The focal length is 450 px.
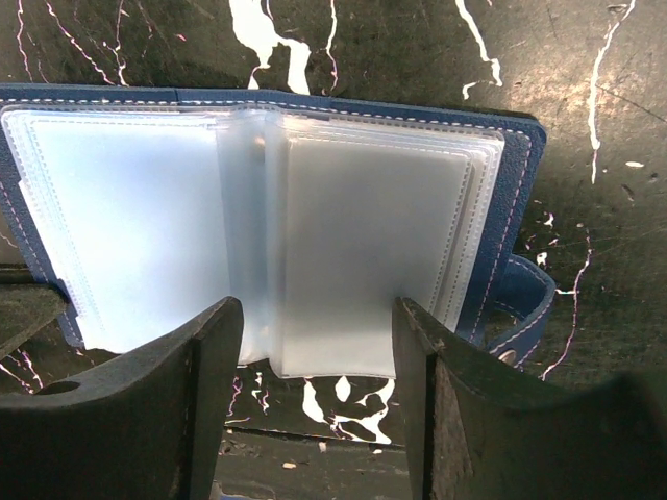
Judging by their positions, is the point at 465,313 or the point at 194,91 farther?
the point at 465,313

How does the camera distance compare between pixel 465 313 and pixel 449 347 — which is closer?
pixel 449 347

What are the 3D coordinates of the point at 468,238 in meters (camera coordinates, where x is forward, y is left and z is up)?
(0.137, -0.041, 0.004)

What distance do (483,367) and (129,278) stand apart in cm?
12.4

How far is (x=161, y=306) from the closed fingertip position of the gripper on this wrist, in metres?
0.058

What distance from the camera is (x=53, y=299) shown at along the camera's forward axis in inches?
6.26

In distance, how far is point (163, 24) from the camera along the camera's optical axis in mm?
124

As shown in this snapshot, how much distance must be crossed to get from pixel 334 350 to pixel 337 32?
0.347ft

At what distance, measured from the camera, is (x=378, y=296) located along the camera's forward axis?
0.495ft

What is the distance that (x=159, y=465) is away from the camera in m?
0.080

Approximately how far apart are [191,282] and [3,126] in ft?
0.234

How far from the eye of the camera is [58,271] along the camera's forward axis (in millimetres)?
157

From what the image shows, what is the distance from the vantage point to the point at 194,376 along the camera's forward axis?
0.100 metres

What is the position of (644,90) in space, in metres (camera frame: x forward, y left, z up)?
(0.110, -0.077, 0.040)

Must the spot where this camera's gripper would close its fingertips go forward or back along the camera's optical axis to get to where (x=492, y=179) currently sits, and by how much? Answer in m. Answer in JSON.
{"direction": "back", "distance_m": 0.023}

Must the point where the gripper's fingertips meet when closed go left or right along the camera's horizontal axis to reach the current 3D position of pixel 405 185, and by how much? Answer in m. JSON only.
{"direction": "right", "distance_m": 0.027}

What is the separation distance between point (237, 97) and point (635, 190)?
112 millimetres

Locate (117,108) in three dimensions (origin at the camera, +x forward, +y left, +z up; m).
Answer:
(0.127, 0.061, 0.040)

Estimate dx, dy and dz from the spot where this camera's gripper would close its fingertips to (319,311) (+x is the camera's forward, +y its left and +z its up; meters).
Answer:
(0.007, -0.002, -0.002)

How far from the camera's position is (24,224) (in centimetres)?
14.7

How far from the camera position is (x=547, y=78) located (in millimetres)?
113

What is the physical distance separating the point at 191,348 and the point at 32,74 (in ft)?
0.344

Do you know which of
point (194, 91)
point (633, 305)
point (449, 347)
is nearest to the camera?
point (449, 347)

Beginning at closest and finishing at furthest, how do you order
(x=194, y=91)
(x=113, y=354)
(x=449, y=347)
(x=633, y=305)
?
(x=449, y=347) < (x=194, y=91) < (x=633, y=305) < (x=113, y=354)

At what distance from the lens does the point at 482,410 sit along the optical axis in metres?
0.060

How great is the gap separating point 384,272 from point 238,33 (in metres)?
0.081
